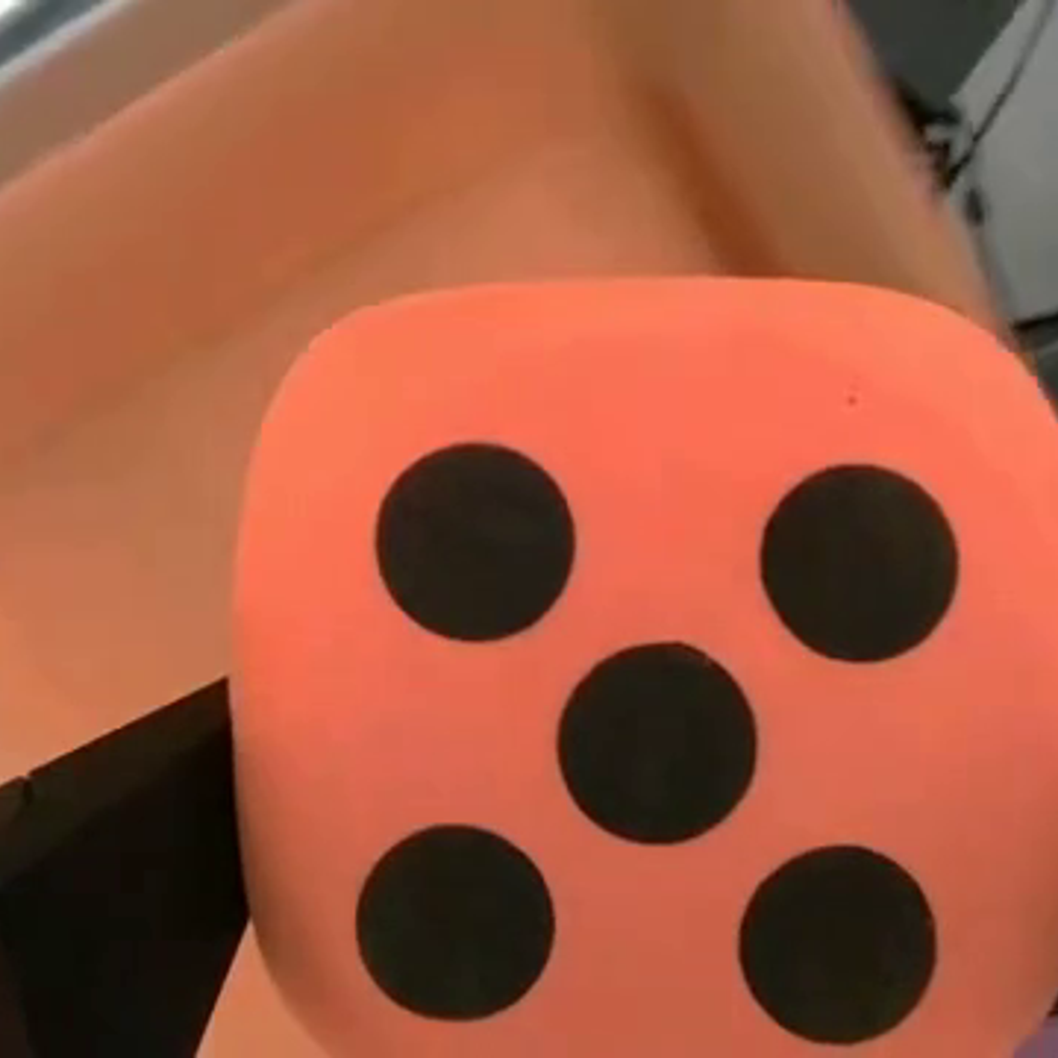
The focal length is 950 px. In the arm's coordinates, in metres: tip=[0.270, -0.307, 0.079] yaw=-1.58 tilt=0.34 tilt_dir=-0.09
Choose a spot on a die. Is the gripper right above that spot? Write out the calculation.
Die: pixel (671, 692)
Where the gripper would land: (639, 695)
Offset right in the image ≈ -0.001 m
Offset up in the image ≈ 0.006 m
Image right, in the arm's axes = (cos(yaw), sin(yaw)) = (cos(-1.58), sin(-1.58)) = (-0.009, -1.000)
Image up, in the arm's axes = (-sin(yaw), cos(yaw)) = (1.000, -0.009)
Move = offset right · image right + offset up · image up = -0.001 · (-0.009, -1.000) + 0.006 · (1.000, -0.009) = (0.006, 0.001) m
Target = tip + move = (0.270, -0.307) + (0.006, 0.001) = (0.276, -0.306) m
Distance to move = √(0.006² + 0.001²) = 0.006 m
Lined up (within 0.02 m)? 0.006 < 0.02, so yes
